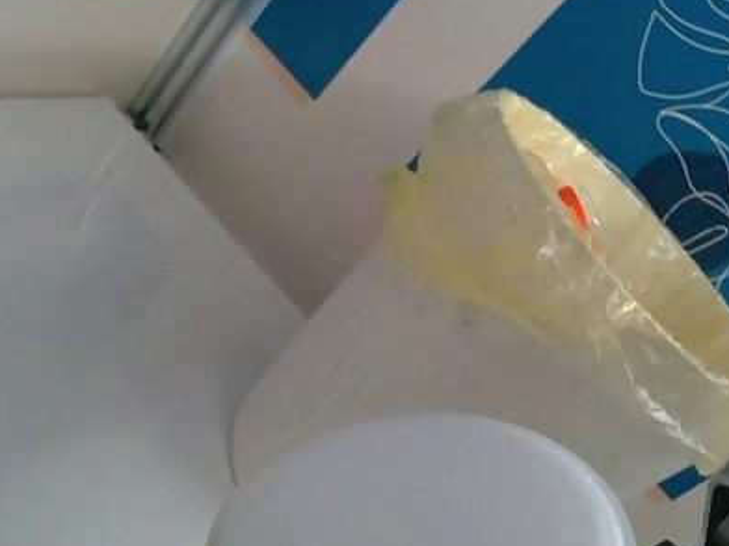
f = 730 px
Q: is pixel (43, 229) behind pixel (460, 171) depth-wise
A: yes
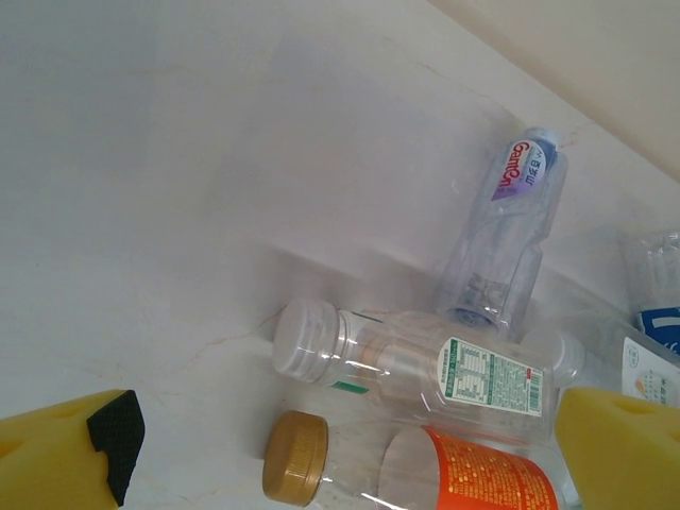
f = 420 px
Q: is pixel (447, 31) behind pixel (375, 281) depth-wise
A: yes
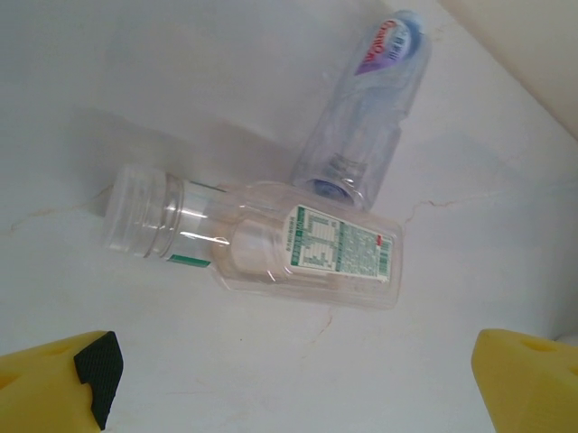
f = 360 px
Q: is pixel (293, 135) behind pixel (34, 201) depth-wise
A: yes
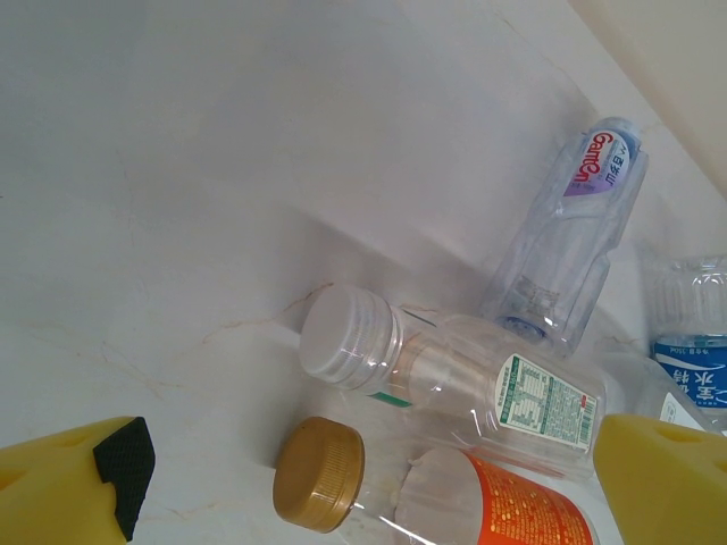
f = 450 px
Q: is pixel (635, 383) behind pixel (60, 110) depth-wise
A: yes
